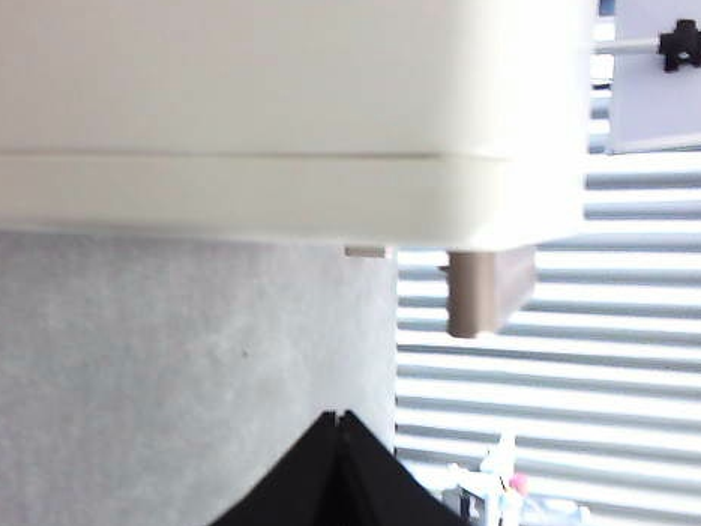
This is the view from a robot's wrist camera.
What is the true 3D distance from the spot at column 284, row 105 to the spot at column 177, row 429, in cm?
31.5cm
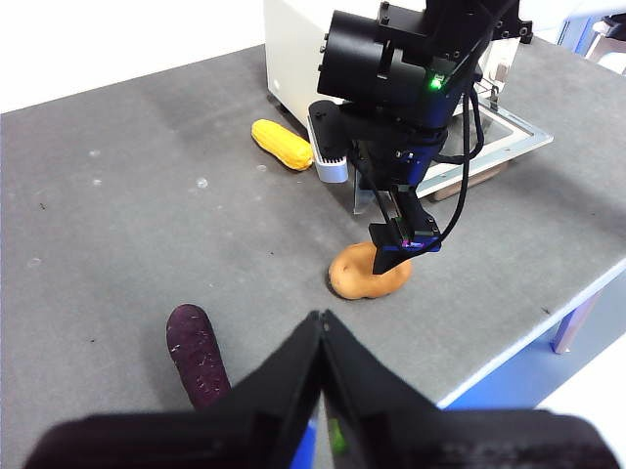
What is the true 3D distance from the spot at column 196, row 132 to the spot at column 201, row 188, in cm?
13.9cm
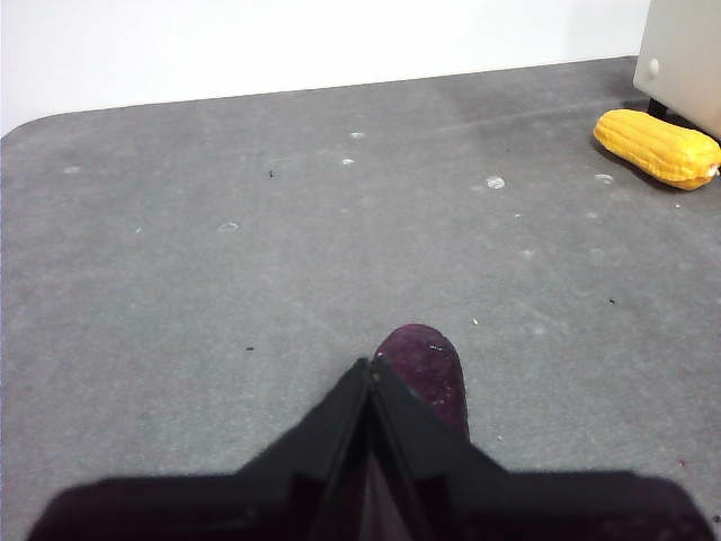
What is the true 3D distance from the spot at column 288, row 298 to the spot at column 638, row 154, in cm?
31.5cm
